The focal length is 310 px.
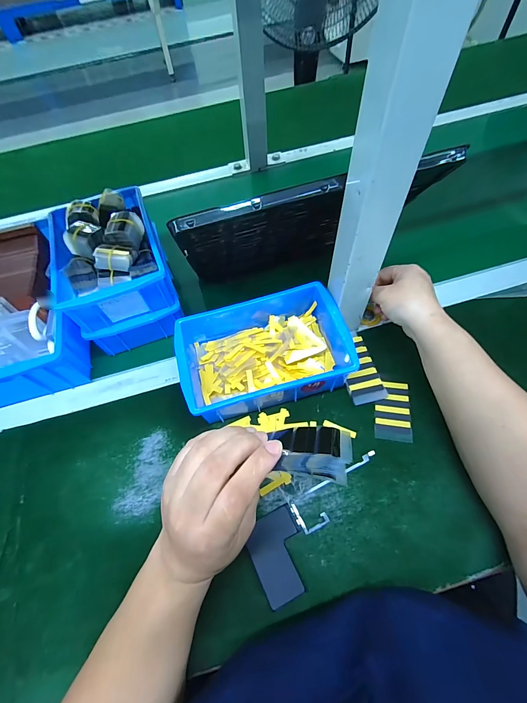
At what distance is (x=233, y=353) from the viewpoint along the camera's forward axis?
0.41 meters

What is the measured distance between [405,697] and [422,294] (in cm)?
32.8

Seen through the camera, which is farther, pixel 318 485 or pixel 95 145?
pixel 95 145

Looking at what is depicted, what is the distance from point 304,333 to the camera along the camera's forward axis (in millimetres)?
406

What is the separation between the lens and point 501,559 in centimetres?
29.0

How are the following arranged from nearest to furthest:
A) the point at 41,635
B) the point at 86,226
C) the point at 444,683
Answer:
the point at 444,683, the point at 41,635, the point at 86,226

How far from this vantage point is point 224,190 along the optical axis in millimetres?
687

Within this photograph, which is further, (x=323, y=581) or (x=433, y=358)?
(x=433, y=358)

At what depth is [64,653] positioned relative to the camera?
27.2 cm

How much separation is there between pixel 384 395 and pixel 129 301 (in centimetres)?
34.1

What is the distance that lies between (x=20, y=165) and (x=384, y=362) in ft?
3.12

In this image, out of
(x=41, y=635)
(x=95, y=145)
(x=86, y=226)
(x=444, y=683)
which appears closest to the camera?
(x=444, y=683)

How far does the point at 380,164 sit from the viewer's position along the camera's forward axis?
9.52 inches

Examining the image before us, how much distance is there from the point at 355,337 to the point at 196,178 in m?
0.49

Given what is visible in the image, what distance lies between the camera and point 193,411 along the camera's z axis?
1.083ft

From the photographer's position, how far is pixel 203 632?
10.85 inches

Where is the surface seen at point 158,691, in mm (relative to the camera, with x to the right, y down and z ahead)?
(-75, 244, 207)

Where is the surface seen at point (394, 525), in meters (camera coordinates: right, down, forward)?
(0.137, 0.183, 0.316)

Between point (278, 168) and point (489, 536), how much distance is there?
727 mm

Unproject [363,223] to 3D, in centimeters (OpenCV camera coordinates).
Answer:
(9.0, -11.4, 28.5)

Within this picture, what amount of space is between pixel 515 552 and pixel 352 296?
0.29 meters

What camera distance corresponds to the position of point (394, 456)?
1.157ft
